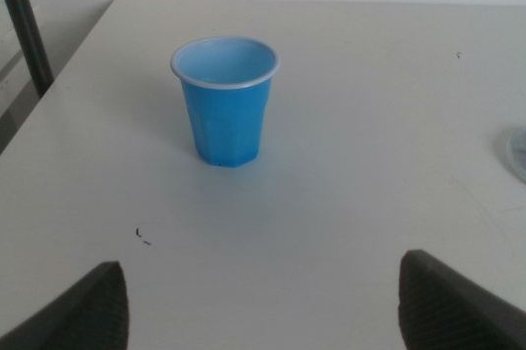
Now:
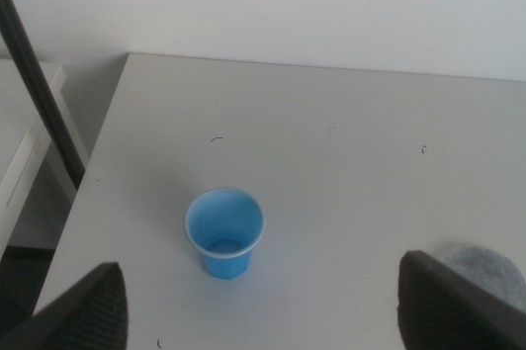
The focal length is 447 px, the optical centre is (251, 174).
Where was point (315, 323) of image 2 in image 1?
[354, 206]
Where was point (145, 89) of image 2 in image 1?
[131, 21]
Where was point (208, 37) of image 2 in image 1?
out of view
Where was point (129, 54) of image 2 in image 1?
[114, 0]
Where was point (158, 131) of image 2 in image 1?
[144, 49]
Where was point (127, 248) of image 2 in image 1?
[99, 143]
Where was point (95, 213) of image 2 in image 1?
[62, 114]
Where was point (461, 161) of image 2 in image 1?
[503, 63]
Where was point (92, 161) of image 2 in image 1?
[63, 73]
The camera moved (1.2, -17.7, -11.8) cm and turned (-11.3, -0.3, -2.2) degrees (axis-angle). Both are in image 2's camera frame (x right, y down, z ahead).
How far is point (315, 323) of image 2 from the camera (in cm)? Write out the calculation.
Same point in image 1: (354, 206)
Lens distortion: small
Without the rotation = (354, 206) rotated by (11.3, 0.3, 2.2) degrees = (357, 122)
Shift in y = 122 - 323 = -201 px
Pixels from centre = 122 - 174 = -52 px
Depth = (focal length · move down - pixels from centre · move ahead) / shift = (447 · (-17.7) - (-52) · (-11.8)) / (-201) = (-7911.9 - 613.6) / (-201) = -8525.5 / (-201) = 42.4 cm
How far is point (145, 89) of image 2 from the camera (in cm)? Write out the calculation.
Same point in image 1: (131, 21)
Lens distortion: small
Without the rotation = (131, 21) rotated by (11.3, 0.3, 2.2) degrees = (130, -91)
Shift in y = -91 - 89 = -180 px
Pixels from centre = -91 - 174 = -265 px
Depth = (focal length · move down - pixels from centre · move ahead) / shift = (447 · (-17.7) - (-265) · (-11.8)) / (-180) = (-7911.9 - 3127) / (-180) = -11038.9 / (-180) = 61.3 cm
